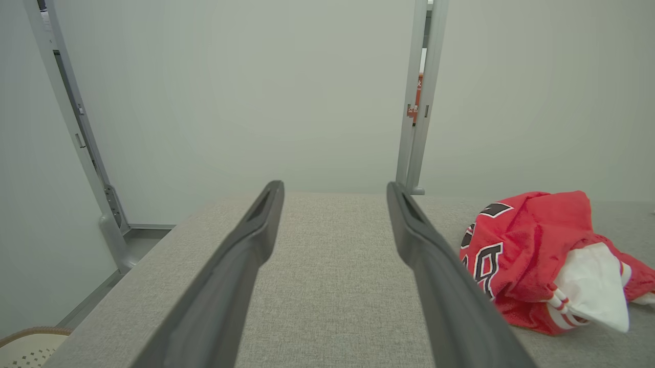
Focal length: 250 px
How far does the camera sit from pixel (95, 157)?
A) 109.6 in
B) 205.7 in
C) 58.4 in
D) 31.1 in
D) 31.1 in
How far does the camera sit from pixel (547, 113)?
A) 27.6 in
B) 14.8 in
A) 27.6 in
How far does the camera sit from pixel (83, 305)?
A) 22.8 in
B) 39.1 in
A) 22.8 in
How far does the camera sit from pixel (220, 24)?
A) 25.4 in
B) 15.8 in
A) 25.4 in
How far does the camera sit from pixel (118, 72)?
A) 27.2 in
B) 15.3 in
A) 27.2 in
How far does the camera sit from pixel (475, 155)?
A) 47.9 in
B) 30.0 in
B) 30.0 in
